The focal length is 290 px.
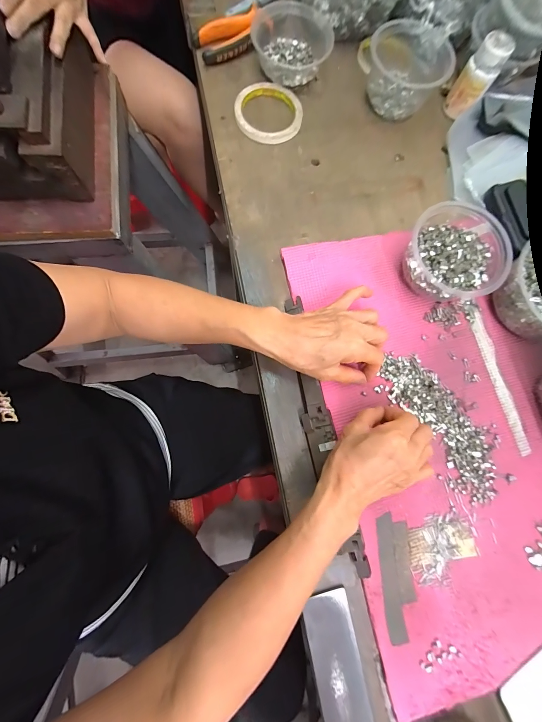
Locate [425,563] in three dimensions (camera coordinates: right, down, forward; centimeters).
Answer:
(16.9, 22.2, 31.2)

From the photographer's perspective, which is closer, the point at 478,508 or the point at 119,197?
the point at 478,508

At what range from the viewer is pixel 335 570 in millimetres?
314

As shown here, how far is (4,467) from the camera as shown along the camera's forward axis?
186mm

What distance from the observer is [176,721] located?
203 millimetres

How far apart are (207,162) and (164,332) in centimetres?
55.2

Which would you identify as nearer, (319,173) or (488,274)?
(488,274)

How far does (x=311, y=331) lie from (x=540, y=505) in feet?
1.120

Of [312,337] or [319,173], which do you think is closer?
[312,337]

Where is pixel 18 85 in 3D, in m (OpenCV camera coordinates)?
(-0.292, -0.319, 0.330)

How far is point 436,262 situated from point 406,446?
0.731 feet

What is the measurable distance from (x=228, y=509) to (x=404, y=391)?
81.4 centimetres

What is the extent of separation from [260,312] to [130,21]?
77.9cm

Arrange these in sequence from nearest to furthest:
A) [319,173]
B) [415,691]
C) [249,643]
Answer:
[249,643] < [415,691] < [319,173]

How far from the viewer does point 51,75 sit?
344mm

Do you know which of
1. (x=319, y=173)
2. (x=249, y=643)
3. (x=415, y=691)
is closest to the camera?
(x=249, y=643)

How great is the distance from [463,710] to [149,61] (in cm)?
103.9

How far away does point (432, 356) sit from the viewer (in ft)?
1.173

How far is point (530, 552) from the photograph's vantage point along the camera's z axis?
1.054 feet

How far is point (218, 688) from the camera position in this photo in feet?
0.706

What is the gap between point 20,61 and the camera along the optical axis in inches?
13.35

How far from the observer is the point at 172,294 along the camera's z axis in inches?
12.20

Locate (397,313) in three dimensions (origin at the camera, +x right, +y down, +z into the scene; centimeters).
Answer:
(16.4, -6.2, 36.9)
